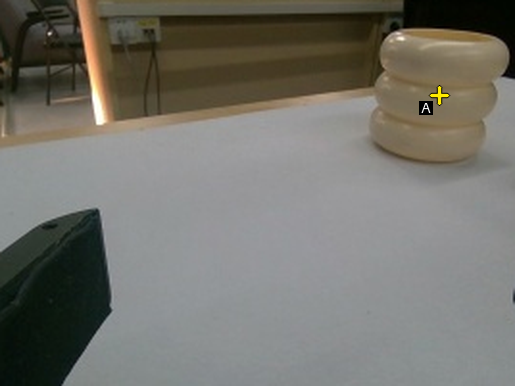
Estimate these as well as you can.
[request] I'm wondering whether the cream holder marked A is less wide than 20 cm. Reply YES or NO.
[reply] YES
